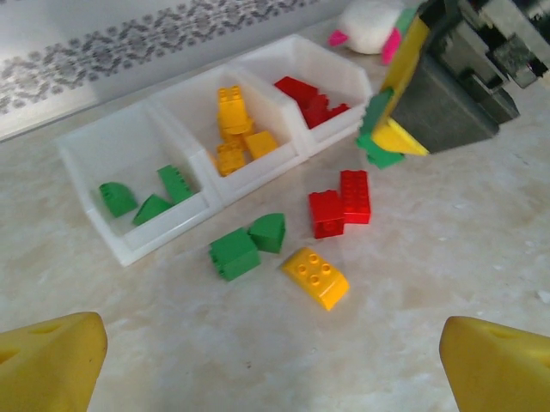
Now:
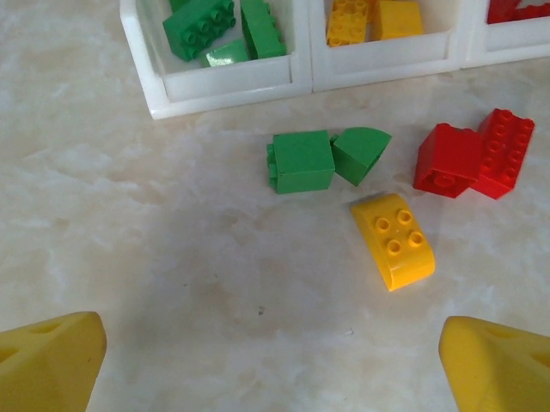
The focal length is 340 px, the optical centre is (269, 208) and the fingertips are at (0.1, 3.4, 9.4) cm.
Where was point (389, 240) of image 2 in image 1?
[309, 277]
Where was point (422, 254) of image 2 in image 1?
[334, 276]
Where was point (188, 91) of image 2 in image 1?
[142, 239]
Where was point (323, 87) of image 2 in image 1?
[230, 201]
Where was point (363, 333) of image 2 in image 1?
[323, 346]
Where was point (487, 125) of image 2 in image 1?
[340, 183]
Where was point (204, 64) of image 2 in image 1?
[146, 218]
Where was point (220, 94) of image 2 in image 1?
[165, 233]
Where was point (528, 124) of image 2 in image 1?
[361, 173]
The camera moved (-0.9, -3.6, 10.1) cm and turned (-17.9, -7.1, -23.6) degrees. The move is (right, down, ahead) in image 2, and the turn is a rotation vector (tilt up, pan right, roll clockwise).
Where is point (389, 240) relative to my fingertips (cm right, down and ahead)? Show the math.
Same point in image 1: (309, 277)
Lens distortion: small
Corrected for the turn = (309, 277) rotated by (17.9, 7.1, 23.6) degrees = (341, 192)
Shift in x = 341 - 389 = -48 px
Pixels from centre = 341 - 269 = 72 px
Depth = (focal length * move right - pixels from centre * move ahead) / shift = (340 * (-0.9) - 72 * 10.1) / (-48) = (-306 - 727.2) / (-48) = -1033.2 / (-48) = 21.5 cm
Right of the camera = (x - centre x) * depth / focal length = (389 - 269) * 21.5 / 340 = 7.6 cm
Down from the camera = (y - centre y) * depth / focal length = (240 - 208) * 21.5 / 340 = 2.0 cm
From the fingertips = (right, down, depth) - fingertips = (7.6, 2.0, 21.5) - (0.1, 3.4, 9.4) = (7.5, -1.4, 12.1) cm
Between the fingers? no
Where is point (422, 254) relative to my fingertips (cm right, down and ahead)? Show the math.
Same point in image 1: (334, 276)
Lens distortion: small
Corrected for the turn = (334, 276) rotated by (17.9, 7.1, 23.6) degrees = (364, 201)
Shift in x = 364 - 422 = -58 px
Pixels from centre = 364 - 269 = 95 px
Depth = (focal length * move right - pixels from centre * move ahead) / shift = (340 * (-0.9) - 95 * 10.1) / (-58) = (-306 - 959.5) / (-58) = -1265.5 / (-58) = 21.8 cm
Right of the camera = (x - centre x) * depth / focal length = (422 - 269) * 21.8 / 340 = 9.8 cm
Down from the camera = (y - centre y) * depth / focal length = (254 - 208) * 21.8 / 340 = 2.9 cm
From the fingertips = (right, down, depth) - fingertips = (9.8, 2.9, 21.8) - (0.1, 3.4, 9.4) = (9.7, -0.5, 12.4) cm
Between the fingers? no
